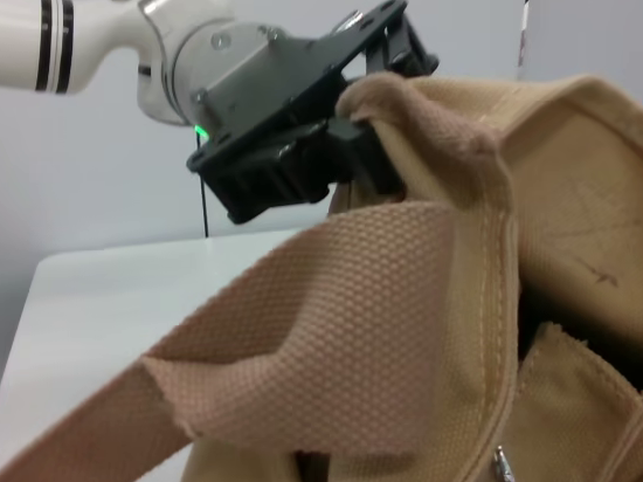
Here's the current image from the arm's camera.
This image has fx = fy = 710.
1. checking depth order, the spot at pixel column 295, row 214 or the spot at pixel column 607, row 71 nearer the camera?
The spot at pixel column 607, row 71
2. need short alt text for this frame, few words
Robot gripper holding a tan fabric bag
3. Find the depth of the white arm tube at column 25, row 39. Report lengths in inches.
16.4 in
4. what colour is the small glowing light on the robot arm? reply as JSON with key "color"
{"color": "green"}
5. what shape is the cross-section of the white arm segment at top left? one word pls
Round
